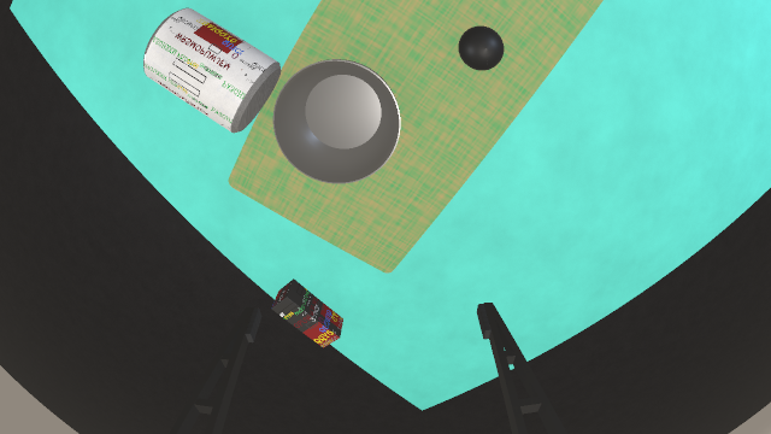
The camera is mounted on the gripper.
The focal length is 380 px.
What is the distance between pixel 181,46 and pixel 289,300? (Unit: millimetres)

292 millimeters

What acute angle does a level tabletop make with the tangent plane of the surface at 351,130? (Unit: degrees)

0°

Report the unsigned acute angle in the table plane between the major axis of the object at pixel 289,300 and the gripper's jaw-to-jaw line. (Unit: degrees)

50°

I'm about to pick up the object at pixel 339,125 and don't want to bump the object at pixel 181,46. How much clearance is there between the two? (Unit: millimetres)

14 millimeters

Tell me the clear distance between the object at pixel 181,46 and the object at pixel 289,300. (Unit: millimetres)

196 millimeters

